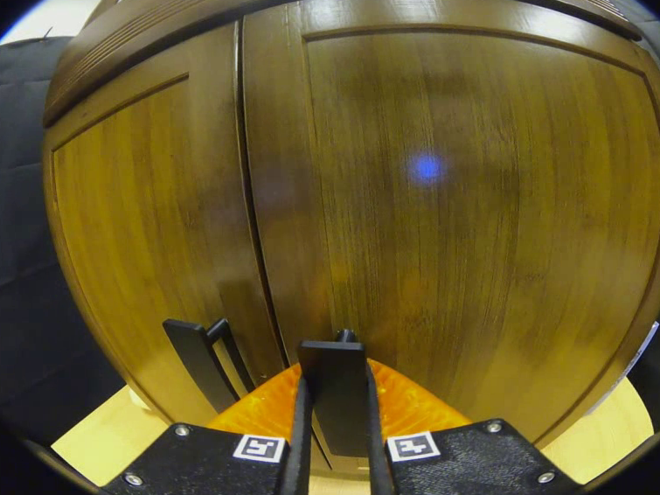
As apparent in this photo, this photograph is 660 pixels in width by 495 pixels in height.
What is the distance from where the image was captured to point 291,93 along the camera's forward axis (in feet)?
0.333

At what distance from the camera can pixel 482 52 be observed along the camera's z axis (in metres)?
0.075

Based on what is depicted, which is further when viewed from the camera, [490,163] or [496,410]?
[496,410]

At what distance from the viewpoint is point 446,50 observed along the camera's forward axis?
0.258ft

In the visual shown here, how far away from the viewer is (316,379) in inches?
4.49

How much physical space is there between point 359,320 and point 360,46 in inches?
5.83

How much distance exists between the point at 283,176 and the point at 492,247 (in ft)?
0.329

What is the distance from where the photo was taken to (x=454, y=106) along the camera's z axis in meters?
0.089

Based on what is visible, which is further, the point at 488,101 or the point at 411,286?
the point at 411,286

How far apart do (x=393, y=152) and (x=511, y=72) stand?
0.228 ft

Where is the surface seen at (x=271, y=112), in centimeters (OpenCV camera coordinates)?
(-2.6, -6.6, 10.7)

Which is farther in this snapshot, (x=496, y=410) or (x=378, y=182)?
(x=496, y=410)

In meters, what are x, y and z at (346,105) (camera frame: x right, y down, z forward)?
(0.006, -0.065, 0.100)

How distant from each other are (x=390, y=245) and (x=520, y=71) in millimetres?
109

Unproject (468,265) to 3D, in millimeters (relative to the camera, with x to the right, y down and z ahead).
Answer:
(64, 10, 117)

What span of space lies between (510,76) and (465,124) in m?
0.036

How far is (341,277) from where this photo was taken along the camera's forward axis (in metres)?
0.133

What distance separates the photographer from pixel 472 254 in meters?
0.114

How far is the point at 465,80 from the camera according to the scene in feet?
0.273

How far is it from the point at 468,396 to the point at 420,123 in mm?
196

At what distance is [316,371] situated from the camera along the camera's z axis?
4.48 inches
